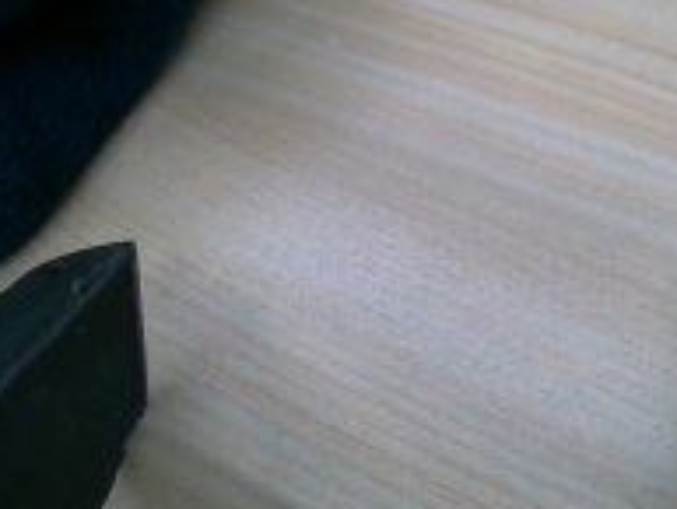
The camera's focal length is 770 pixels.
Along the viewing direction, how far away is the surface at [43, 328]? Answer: around 6.7 cm
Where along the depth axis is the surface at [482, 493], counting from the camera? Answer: around 9.9 cm
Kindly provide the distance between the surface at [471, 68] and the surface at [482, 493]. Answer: around 6.9 cm
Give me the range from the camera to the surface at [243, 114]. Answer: around 12.6 cm
